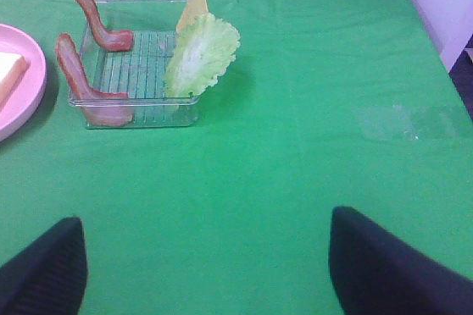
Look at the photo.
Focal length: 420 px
does the gripper need to shift left to line up with the lettuce seen at 208,42
Write 1 for yes and 0 for no. Answer: 0
how far is the lettuce seen at 208,42 in front of gripper along the direction its pointing
Use millimetres. Roughly is fine. Answer: Along where the gripper points, the separation between its tips and the lettuce seen at 208,42 is 354 mm.
